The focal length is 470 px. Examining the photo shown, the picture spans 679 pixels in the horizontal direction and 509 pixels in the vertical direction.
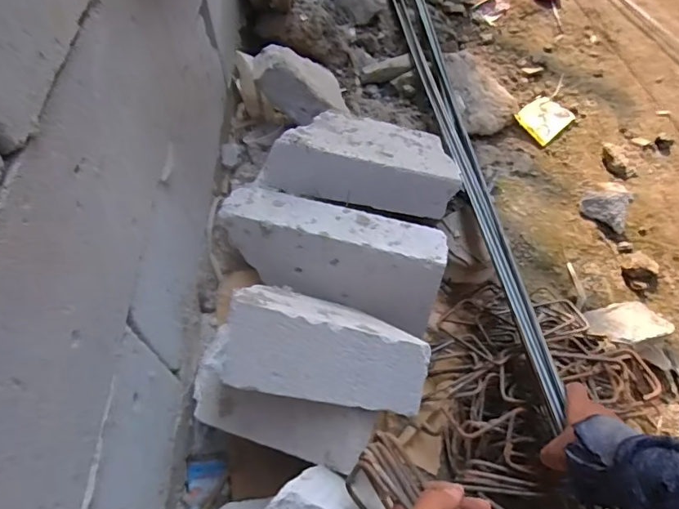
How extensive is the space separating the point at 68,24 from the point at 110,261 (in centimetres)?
19.7

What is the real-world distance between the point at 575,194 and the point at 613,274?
0.561 feet

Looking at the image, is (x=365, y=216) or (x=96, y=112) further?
(x=365, y=216)

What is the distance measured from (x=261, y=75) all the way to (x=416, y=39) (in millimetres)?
443

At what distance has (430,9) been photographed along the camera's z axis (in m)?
1.195

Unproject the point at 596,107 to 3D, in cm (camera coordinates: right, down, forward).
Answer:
(57.0, -32.5, 103.9)

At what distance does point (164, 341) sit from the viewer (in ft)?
1.839

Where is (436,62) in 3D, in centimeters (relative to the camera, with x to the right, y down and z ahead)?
(21.0, -41.5, 101.4)

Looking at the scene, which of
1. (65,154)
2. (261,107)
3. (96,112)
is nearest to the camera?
(65,154)

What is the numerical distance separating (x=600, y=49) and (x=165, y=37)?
1.012 meters

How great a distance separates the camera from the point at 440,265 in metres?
0.577

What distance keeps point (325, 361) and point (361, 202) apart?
0.328 metres

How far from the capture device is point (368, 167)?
675 millimetres

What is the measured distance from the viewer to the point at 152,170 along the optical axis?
53.5 centimetres

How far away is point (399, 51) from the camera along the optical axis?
3.783 feet

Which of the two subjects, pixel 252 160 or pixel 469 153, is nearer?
pixel 469 153

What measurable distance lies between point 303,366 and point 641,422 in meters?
0.551

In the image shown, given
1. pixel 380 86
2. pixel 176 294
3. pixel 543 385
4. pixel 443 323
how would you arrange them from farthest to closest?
1. pixel 380 86
2. pixel 443 323
3. pixel 176 294
4. pixel 543 385

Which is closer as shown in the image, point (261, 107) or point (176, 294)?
point (176, 294)

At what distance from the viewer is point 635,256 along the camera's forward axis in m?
0.821

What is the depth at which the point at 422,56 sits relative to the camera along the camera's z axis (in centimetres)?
102.1

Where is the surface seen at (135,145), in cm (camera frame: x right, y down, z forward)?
(-21.2, -11.4, 48.6)

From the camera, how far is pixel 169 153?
0.585 meters
